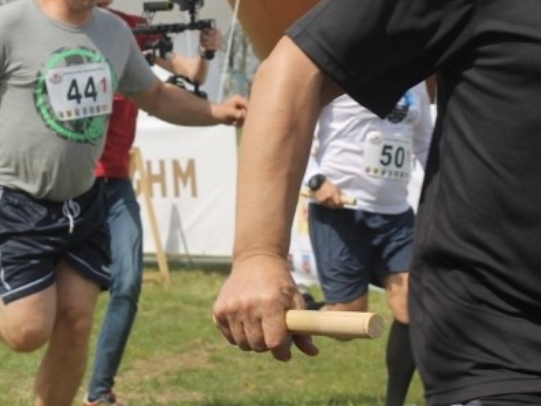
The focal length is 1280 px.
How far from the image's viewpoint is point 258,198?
230cm

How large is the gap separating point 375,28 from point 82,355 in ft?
9.87

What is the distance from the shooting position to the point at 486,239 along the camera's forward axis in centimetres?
235

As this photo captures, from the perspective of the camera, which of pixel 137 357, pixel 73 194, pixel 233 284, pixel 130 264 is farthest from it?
pixel 137 357

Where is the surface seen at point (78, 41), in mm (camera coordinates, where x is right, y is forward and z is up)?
(-757, 5018, 636)

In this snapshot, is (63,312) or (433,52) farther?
(63,312)

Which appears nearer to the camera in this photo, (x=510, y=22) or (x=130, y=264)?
(x=510, y=22)

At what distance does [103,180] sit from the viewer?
6348 millimetres

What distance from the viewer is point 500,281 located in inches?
92.3

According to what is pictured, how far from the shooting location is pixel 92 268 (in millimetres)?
5094

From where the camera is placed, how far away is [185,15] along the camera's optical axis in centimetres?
1806

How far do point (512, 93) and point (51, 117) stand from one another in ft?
9.49

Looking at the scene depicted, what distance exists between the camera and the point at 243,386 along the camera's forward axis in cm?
734

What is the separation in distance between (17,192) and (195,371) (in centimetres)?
309

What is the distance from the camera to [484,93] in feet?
7.67

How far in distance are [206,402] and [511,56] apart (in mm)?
4616

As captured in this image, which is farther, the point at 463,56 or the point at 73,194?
the point at 73,194

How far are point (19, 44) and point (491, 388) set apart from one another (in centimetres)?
308

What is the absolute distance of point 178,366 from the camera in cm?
796

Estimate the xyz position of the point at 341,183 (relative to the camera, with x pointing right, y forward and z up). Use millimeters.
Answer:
(350, 6402, 99)

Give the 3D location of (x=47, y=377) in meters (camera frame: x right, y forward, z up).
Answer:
(-0.87, 5.02, -0.69)

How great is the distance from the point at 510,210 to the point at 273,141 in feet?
1.43

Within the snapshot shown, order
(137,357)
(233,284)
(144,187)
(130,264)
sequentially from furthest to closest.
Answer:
(144,187) > (137,357) > (130,264) > (233,284)
